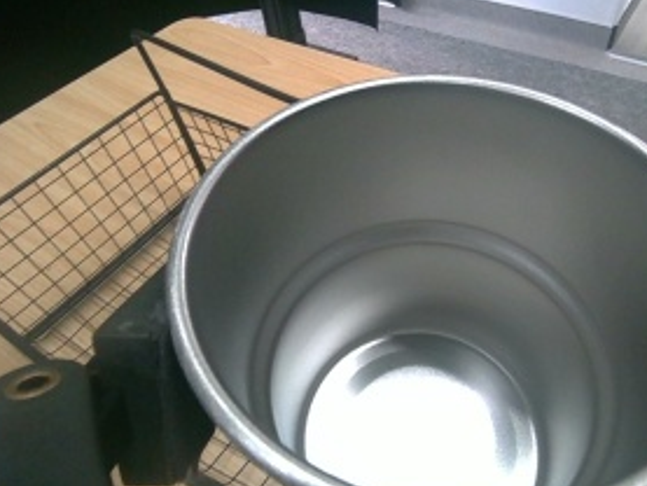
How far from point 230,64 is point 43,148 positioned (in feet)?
0.565

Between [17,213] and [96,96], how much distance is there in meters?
0.144

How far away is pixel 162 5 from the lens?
122.7cm

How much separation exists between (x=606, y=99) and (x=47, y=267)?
63.27 inches

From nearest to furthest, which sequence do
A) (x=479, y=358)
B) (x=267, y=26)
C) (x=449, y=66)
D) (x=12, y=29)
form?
(x=479, y=358) < (x=12, y=29) < (x=267, y=26) < (x=449, y=66)

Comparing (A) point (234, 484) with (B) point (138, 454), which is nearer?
(B) point (138, 454)

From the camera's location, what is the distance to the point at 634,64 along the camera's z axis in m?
1.506

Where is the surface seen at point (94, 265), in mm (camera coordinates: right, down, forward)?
(-142, 14, 339)

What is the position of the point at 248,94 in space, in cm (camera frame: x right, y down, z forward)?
(-6.3, -12.8, 44.6)

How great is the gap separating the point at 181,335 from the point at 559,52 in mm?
1886

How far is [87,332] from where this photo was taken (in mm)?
307

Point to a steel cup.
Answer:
(442, 304)

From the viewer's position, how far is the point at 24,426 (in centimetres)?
5.9

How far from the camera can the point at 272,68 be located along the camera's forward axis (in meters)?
0.472

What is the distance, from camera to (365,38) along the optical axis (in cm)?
189.3

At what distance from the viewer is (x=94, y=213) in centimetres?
36.8

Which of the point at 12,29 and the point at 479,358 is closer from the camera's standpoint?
the point at 479,358

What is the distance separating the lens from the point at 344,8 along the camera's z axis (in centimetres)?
143.1
